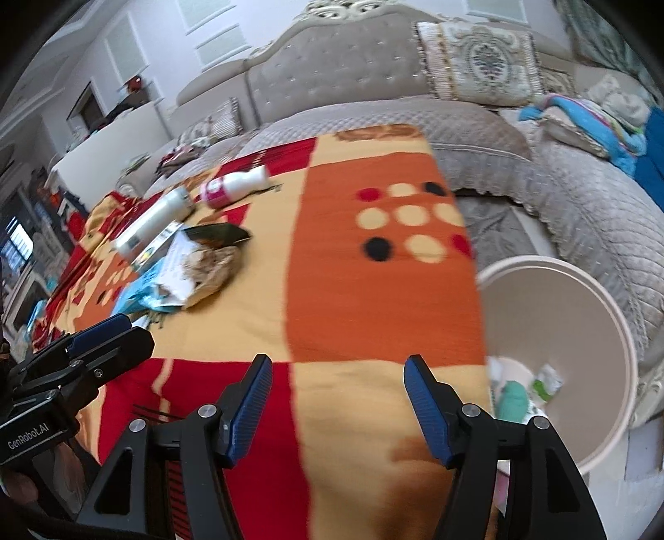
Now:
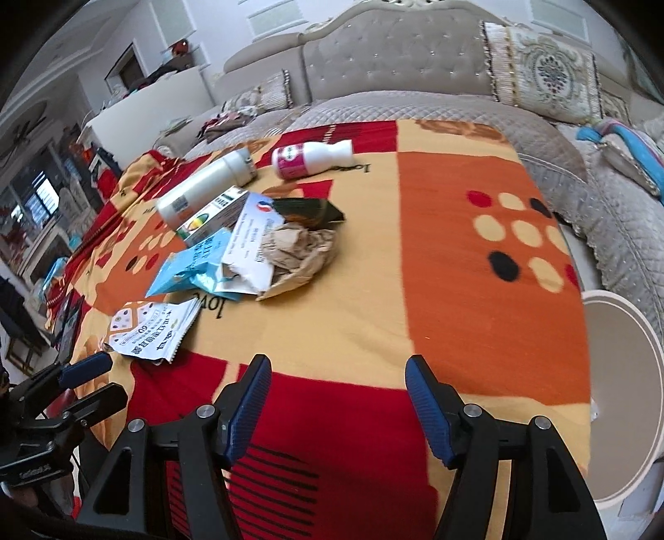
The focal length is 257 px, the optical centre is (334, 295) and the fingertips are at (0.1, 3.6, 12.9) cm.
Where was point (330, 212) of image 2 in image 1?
[233, 232]
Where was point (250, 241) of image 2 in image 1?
[178, 265]
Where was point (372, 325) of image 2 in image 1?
[258, 316]
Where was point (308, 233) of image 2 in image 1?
[212, 252]
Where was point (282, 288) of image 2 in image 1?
[197, 297]
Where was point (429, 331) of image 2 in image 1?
[300, 314]
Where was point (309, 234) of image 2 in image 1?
[213, 252]
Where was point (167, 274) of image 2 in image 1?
[123, 300]
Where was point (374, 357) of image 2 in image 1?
[257, 339]
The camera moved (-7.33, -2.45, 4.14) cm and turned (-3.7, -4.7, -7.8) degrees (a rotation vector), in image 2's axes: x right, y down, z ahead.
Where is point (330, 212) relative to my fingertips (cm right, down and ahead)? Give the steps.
Same point in image 1: (233, 232)
Lens distortion: too large to triangulate
Depth ≈ 22.7 cm
Right of the camera ≈ -0.3 cm
Down from the camera ≈ -7.6 cm
From the fingertips = (right, down, depth) - fingertips = (-0.3, -7.6, 22.7) - (0.1, 3.6, 12.9) = (-0.4, -11.2, 9.8) cm
Would the fingertips close on that exact spot? no
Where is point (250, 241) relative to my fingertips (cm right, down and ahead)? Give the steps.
Same point in image 1: (178, 265)
Lens distortion: too large to triangulate
Depth ≈ 22.1 cm
Right of the camera ≈ -7.6 cm
Down from the camera ≈ -4.9 cm
From the fingertips = (right, down, depth) - fingertips = (-7.6, -4.9, 22.1) - (0.1, 3.6, 12.9) = (-7.7, -8.5, 9.2) cm
Would the fingertips close on that exact spot? no
